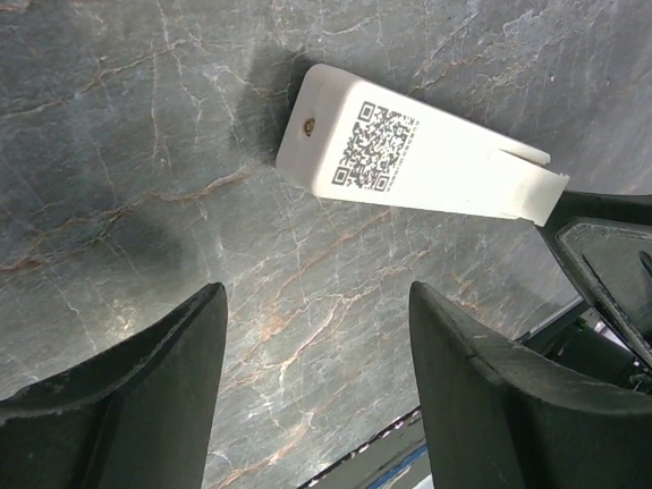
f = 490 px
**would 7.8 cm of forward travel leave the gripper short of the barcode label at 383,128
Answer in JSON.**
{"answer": false}

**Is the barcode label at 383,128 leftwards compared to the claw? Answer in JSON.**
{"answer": false}

